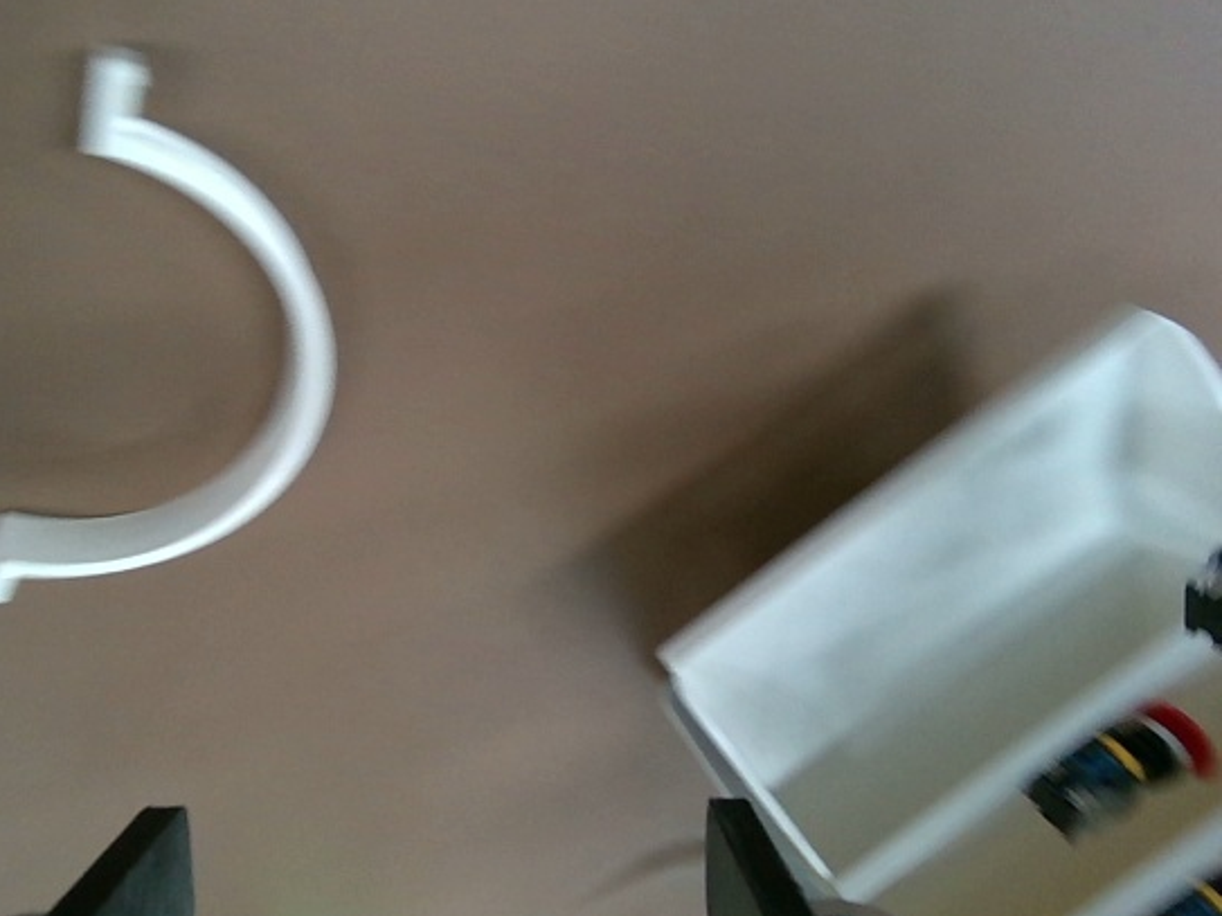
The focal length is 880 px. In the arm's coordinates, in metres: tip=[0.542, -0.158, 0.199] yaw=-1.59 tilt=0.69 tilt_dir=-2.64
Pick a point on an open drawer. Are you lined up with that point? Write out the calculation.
Open drawer: pixel (953, 617)
Going straight down, the gripper lands at: (259, 341)
Offset right in the picture: about 0.322 m
Offset up in the picture: about -0.200 m
Picture right, in the arm's axes = (cos(yaw), sin(yaw)) = (cos(-1.59), sin(-1.59)) = (-0.019, -1.000)
Picture up, in the arm's axes = (-sin(yaw), cos(yaw)) = (1.000, -0.019)
Move = offset right * picture right + offset up * picture up = 0.322 * (-0.019, -1.000) + (-0.200) * (1.000, -0.019) = (-0.206, -0.318) m
Goal = tip + move = (0.542, -0.158) + (-0.206, -0.318) = (0.336, -0.476) m
Length of the move = sqrt((-0.206)^2 + (-0.318)^2) = 0.379 m
Lined up (within 0.02 m)? 0.379 >= 0.02, so no
